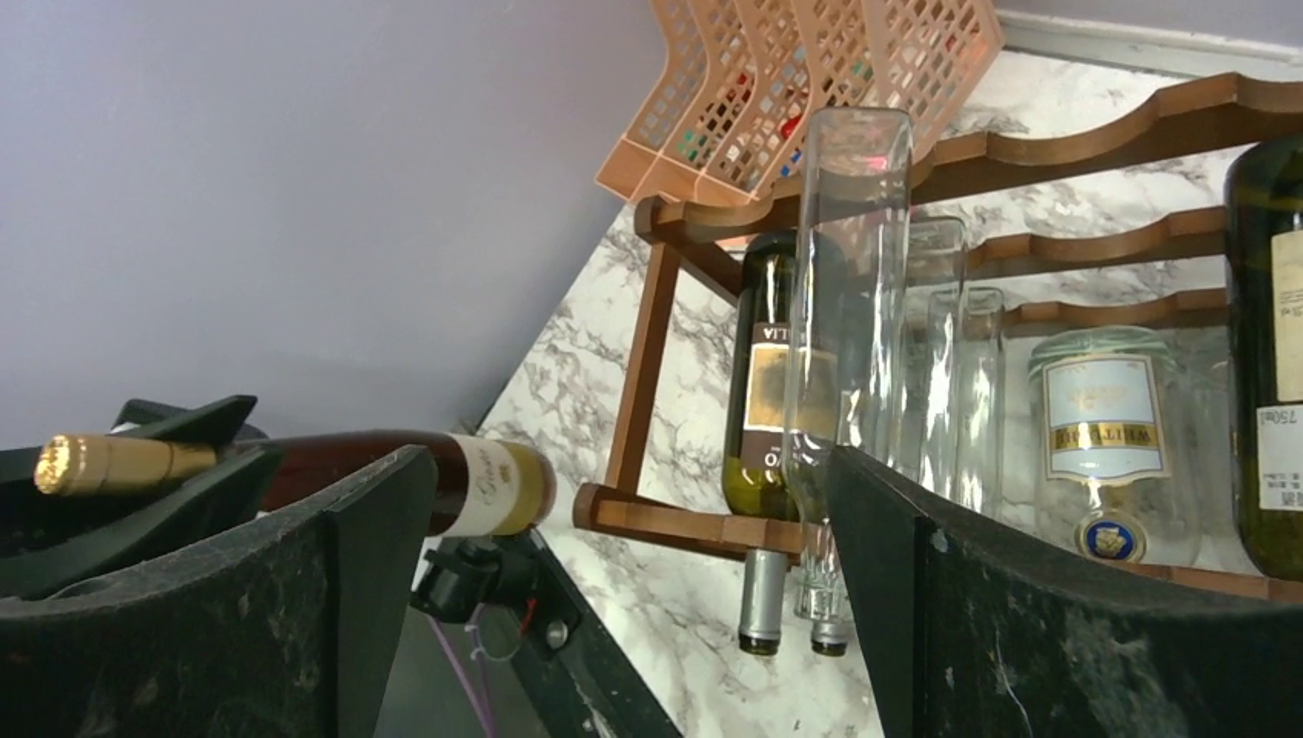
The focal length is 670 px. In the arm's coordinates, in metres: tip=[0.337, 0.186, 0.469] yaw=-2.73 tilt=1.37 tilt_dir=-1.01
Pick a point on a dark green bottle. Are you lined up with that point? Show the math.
Dark green bottle: pixel (758, 495)
Spot straight below the gripper: (1025, 617)
Offset right in the image ≈ -0.115 m
Offset up in the image ≈ 0.071 m
Image right, in the arm's axes = (cos(yaw), sin(yaw)) = (cos(-2.73), sin(-2.73)) = (-0.916, -0.400)
Image up, in the arm's axes = (-sin(yaw), cos(yaw)) = (0.400, -0.916)
Move = offset right · image right + offset up · image up = -0.115 · (-0.916, -0.400) + 0.071 · (0.400, -0.916) = (0.134, -0.019) m
New position = tip + move = (0.337, 0.186) + (0.134, -0.019) = (0.471, 0.167) m
Distance to move = √(0.134² + (-0.019)²) = 0.135 m
Lined up (within 0.02 m)? 0.135 ≥ 0.02, so no
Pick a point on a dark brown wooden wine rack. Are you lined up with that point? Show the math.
Dark brown wooden wine rack: pixel (1223, 111)
Spot straight below the gripper: (1025, 617)
Offset right in the image ≈ 0.161 m
Offset up in the image ≈ 0.171 m
Image right, in the arm's axes = (cos(yaw), sin(yaw)) = (cos(-2.73), sin(-2.73)) = (-0.916, -0.400)
Image up, in the arm's axes = (-sin(yaw), cos(yaw)) = (0.400, -0.916)
Move = offset right · image right + offset up · image up = 0.161 · (-0.916, -0.400) + 0.171 · (0.400, -0.916) = (-0.079, -0.221) m
New position = tip + move = (0.337, 0.186) + (-0.079, -0.221) = (0.258, -0.035) m
Distance to move = √((-0.079)² + (-0.221)²) = 0.235 m
Lined up (within 0.02 m)? 0.235 ≥ 0.02, so no
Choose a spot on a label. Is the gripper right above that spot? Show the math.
Label: pixel (1105, 449)
Spot straight below the gripper: (1025, 617)
Offset right in the image ≈ 0.081 m
Offset up in the image ≈ 0.085 m
Image right, in the arm's axes = (cos(yaw), sin(yaw)) = (cos(-2.73), sin(-2.73)) = (-0.916, -0.400)
Image up, in the arm's axes = (-sin(yaw), cos(yaw)) = (0.400, -0.916)
Move = offset right · image right + offset up · image up = 0.081 · (-0.916, -0.400) + 0.085 · (0.400, -0.916) = (-0.040, -0.110) m
New position = tip + move = (0.337, 0.186) + (-0.040, -0.110) = (0.297, 0.076) m
Distance to move = √((-0.040)² + (-0.110)²) = 0.117 m
Lined up (within 0.02 m)? 0.117 ≥ 0.02, so no
